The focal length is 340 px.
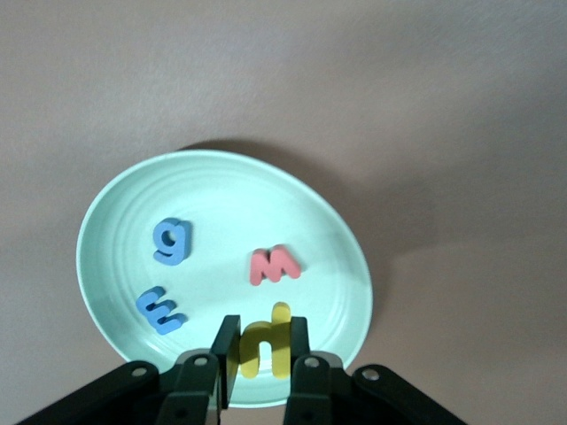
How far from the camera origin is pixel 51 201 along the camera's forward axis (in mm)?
248

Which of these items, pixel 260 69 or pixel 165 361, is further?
pixel 165 361

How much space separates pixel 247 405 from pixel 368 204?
0.180m

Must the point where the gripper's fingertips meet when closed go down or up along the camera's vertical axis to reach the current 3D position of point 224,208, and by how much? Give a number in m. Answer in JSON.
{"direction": "up", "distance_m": 0.067}

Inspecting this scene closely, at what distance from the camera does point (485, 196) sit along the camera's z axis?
8.21 inches

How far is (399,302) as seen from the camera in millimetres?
244

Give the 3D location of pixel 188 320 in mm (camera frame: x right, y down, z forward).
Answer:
(-77, 81, 268)

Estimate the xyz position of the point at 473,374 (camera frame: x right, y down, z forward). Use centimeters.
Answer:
(14.3, 12.1, 26.0)

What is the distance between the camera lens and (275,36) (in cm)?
19.0

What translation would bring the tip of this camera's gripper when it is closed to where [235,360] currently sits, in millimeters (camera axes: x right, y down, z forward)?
(-11, -1, -20)

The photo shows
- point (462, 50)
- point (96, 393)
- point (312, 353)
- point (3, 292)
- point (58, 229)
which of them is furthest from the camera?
point (3, 292)

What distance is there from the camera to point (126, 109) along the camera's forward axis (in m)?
0.216

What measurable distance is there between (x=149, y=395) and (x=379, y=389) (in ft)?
0.231

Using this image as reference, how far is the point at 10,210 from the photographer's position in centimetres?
25.6

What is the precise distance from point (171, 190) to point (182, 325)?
0.113 m

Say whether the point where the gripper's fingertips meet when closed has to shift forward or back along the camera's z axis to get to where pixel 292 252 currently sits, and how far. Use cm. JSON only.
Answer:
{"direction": "forward", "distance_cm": 6.7}

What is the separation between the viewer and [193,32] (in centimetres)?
19.4

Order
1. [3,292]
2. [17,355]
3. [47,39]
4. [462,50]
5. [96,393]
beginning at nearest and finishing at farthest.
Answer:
[96,393]
[462,50]
[47,39]
[3,292]
[17,355]

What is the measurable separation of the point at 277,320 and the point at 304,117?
119mm

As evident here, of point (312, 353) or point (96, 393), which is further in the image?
point (312, 353)

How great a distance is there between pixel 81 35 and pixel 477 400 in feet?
1.242

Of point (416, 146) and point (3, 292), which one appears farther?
point (3, 292)

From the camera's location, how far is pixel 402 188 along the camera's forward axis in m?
0.213

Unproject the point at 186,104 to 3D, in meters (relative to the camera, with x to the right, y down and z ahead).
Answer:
(-0.061, -0.068, 0.210)

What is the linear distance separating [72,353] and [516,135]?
38.2 centimetres

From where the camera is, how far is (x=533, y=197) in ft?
0.674

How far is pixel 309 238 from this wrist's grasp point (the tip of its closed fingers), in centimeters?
8.0
